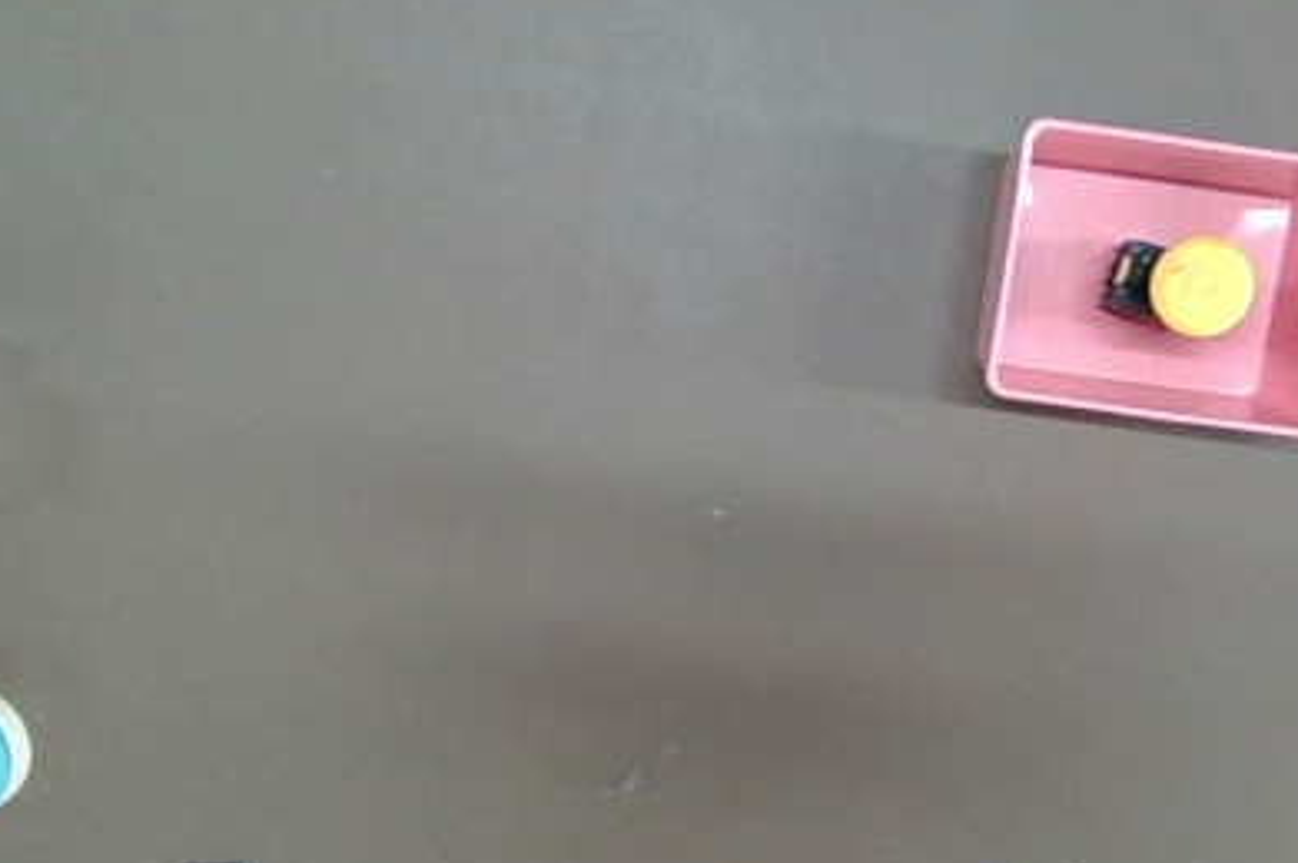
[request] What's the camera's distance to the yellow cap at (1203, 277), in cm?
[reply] around 49.1cm
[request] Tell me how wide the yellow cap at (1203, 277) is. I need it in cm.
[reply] around 4.1cm
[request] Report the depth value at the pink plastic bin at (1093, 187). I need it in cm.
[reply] around 56.6cm
